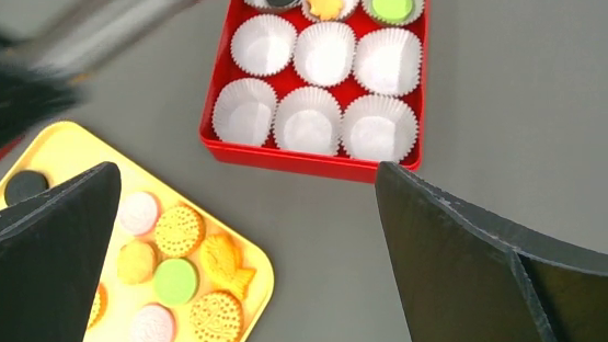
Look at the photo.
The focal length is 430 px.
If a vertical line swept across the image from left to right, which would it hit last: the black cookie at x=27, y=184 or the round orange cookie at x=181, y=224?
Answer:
The round orange cookie.
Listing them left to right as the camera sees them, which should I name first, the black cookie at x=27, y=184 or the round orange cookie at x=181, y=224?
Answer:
The black cookie.
